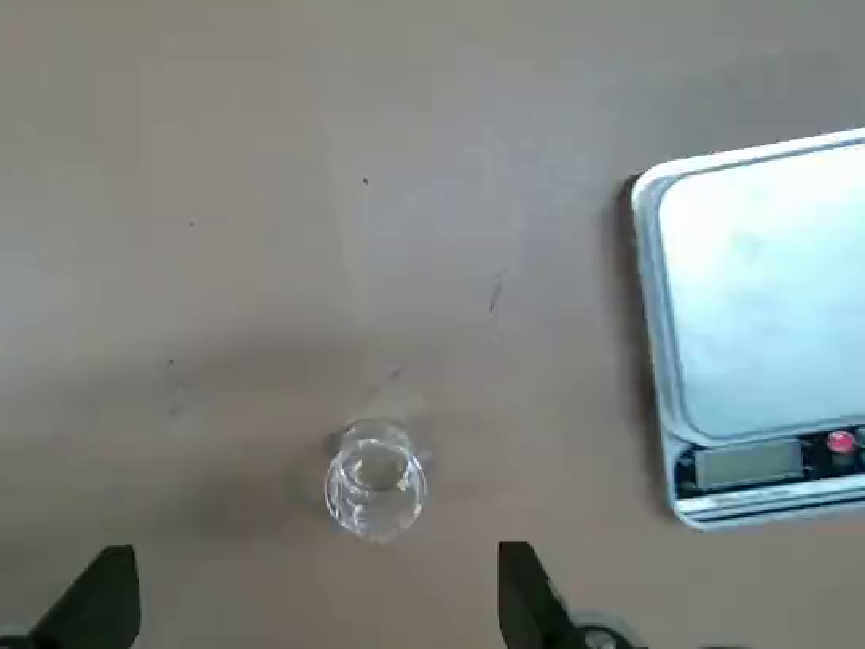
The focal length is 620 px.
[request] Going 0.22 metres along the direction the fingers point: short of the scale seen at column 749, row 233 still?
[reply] no
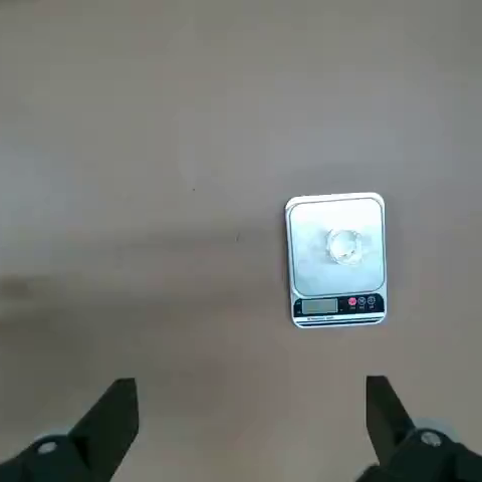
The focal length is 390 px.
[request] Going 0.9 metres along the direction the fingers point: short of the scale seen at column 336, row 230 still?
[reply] no
